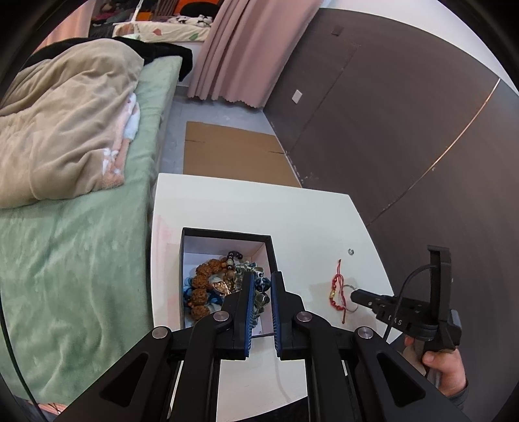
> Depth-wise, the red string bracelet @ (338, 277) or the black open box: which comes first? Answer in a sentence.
Between the red string bracelet @ (338, 277) and the black open box, the one that comes first in depth is the black open box.
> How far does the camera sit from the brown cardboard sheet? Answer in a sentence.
The distance between the camera and the brown cardboard sheet comes out to 1.080 meters.
